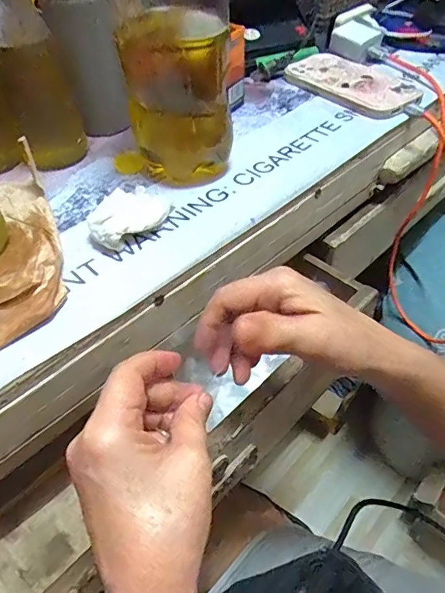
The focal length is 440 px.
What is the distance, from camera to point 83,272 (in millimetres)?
353

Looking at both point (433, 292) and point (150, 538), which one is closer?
point (150, 538)

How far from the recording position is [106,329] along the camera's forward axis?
330 mm

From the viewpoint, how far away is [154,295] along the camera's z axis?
1.139 feet

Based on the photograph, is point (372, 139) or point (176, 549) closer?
point (176, 549)

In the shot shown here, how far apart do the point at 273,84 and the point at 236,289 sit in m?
0.41

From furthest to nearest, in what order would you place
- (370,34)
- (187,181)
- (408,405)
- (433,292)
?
(433,292), (370,34), (187,181), (408,405)

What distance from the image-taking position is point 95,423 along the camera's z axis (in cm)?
20.9

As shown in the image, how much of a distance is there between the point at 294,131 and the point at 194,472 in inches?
15.58

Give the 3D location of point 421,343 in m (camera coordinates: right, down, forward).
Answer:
(0.299, 0.070, 0.666)

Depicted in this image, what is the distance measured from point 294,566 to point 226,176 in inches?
13.98

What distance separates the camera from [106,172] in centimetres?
45.1

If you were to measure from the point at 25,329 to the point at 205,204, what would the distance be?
192 millimetres

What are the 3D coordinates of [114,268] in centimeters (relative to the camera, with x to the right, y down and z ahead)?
(-8.6, -2.3, 35.6)

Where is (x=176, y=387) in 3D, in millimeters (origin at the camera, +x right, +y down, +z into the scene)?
(-28, 54, 267)

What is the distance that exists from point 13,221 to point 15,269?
0.06 m

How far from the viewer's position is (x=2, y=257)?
368 mm

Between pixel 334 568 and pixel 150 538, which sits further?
pixel 334 568

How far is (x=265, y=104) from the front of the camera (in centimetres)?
54.7

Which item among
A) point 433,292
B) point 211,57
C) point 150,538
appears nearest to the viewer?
point 150,538

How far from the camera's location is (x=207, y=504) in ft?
0.70

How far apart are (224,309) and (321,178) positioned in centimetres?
22.2

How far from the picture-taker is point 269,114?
0.53 metres
